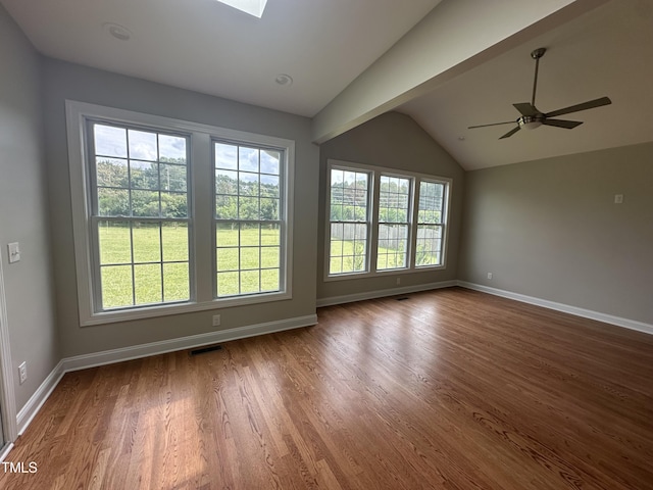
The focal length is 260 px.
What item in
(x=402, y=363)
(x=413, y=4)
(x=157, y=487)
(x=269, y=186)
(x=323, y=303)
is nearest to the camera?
(x=157, y=487)

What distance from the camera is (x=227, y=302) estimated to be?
2924mm

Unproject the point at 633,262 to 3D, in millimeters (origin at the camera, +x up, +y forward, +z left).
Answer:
(-254, 3641, -4366)

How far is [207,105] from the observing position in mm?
2660

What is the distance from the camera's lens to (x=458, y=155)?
530 cm

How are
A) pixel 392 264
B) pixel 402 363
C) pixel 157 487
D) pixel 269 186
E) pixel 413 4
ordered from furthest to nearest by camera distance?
1. pixel 392 264
2. pixel 269 186
3. pixel 402 363
4. pixel 413 4
5. pixel 157 487

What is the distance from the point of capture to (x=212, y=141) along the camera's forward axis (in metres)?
2.77

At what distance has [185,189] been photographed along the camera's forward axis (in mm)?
2666

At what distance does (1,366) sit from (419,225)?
5.49 metres

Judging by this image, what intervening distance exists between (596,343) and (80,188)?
19.0 ft

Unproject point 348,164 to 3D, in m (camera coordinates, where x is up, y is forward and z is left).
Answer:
(1.32, 4.21, -0.36)

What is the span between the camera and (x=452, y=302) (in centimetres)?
464

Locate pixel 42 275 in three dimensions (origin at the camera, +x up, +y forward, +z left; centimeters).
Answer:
(-23, 199, 221)

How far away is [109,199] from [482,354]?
13.5 ft

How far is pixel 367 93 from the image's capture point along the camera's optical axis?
7.61ft

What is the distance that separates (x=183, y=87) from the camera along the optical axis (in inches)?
99.3

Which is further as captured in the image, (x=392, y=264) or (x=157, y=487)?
(x=392, y=264)

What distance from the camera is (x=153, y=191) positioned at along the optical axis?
2.52m

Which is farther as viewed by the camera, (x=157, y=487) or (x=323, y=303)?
(x=323, y=303)

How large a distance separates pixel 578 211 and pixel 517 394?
362 cm

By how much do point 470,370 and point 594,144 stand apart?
399 cm

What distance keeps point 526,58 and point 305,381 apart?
409 cm

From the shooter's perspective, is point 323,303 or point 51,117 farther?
point 323,303
